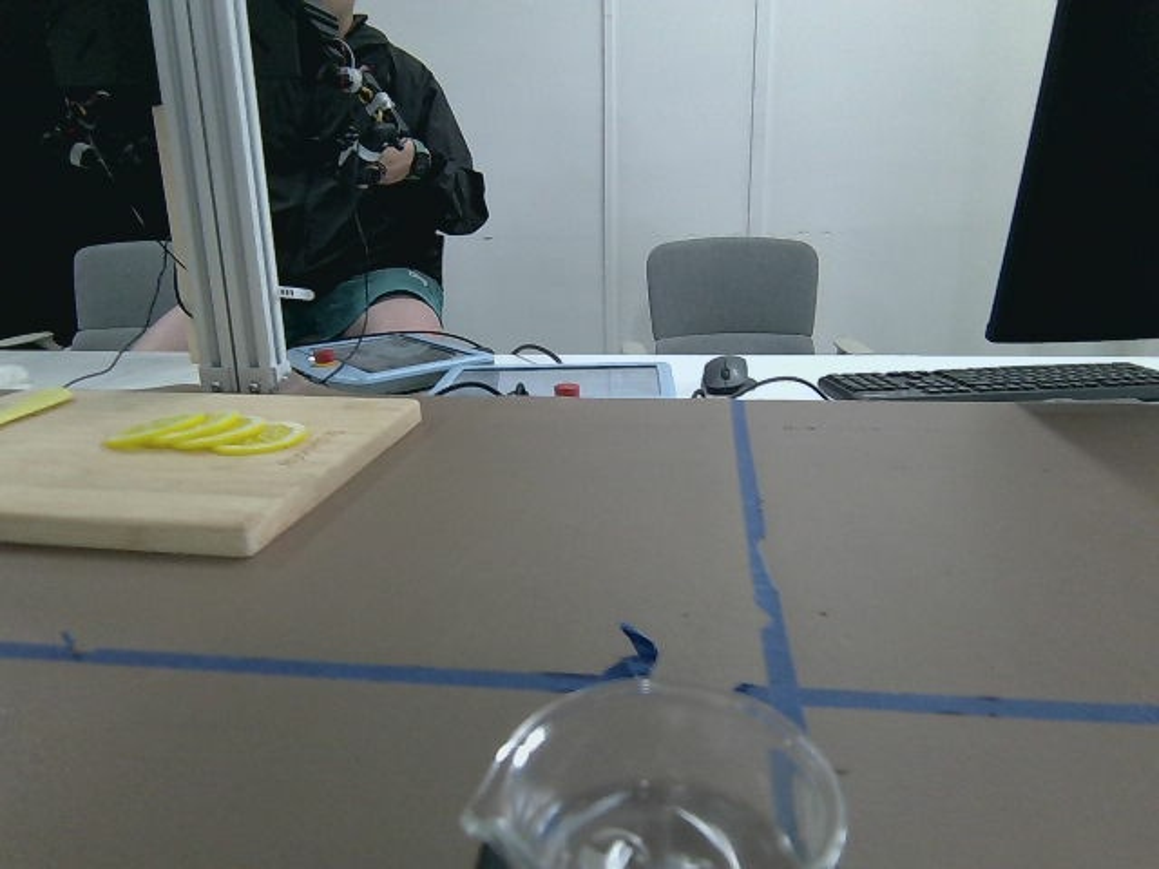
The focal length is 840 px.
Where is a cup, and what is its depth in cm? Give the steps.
Position in the image: (634, 773)
Edge pixels: (486, 773), (833, 773)
Span in the image = 833 − 486 = 347 px
Actual span ≈ 10.0 cm
Depth = focal length × actual span / span in the image = 840 × 10.0 / 347 = 24.2 cm
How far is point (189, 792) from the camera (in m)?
0.245
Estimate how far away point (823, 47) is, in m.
2.327
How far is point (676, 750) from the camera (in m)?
0.237
